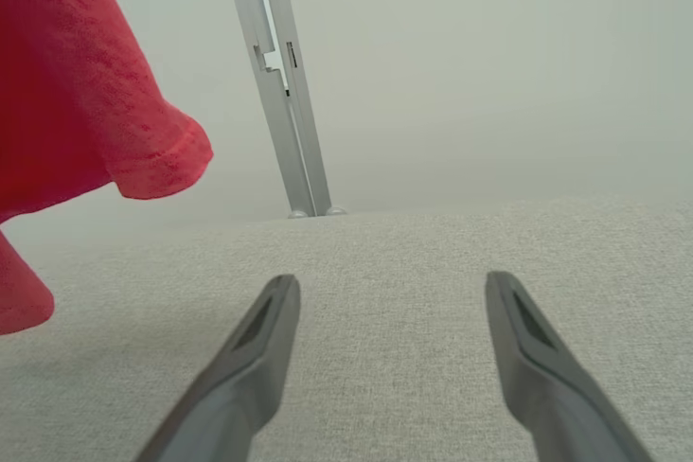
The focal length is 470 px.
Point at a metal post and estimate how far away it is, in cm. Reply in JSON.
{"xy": [280, 101], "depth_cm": 71.2}
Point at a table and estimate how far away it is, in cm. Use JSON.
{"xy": [621, 338], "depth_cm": 25.6}
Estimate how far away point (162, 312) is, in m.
0.337
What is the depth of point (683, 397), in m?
0.220
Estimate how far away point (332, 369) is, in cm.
26.4
